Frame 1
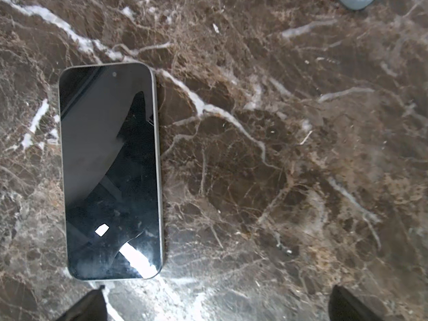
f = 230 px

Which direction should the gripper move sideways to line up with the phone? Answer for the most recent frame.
Left

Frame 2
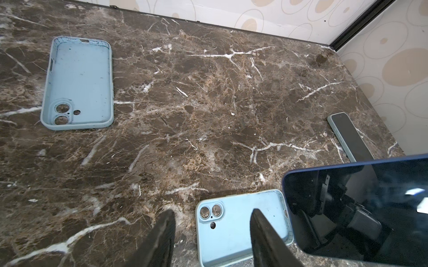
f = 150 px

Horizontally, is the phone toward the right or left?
Right

